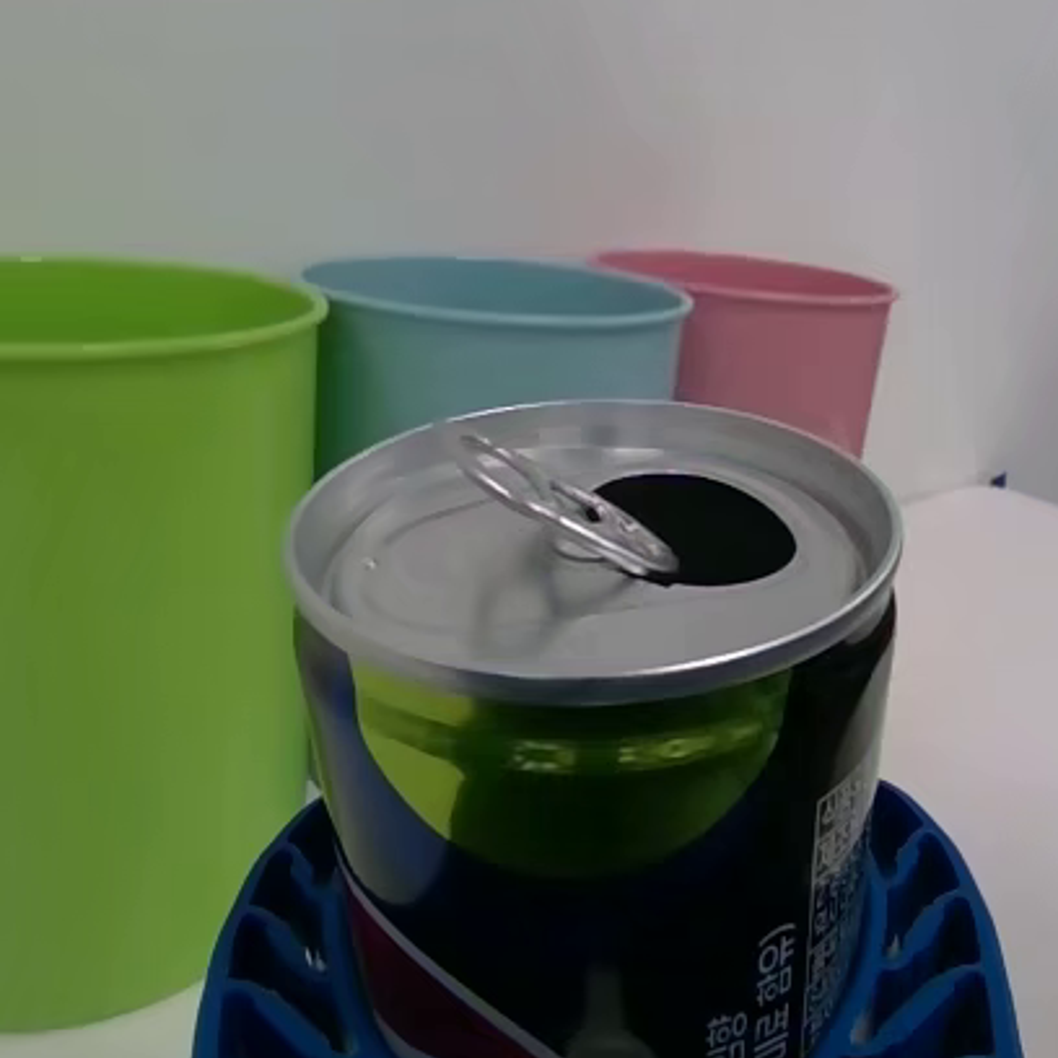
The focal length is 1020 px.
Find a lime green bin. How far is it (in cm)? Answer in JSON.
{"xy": [154, 462], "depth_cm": 28.0}
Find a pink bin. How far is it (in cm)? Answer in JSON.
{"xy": [810, 348], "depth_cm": 48.3}
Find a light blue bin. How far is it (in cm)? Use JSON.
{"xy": [387, 348], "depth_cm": 36.3}
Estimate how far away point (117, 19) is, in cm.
39.0
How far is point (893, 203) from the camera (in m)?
0.75
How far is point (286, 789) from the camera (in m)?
0.37
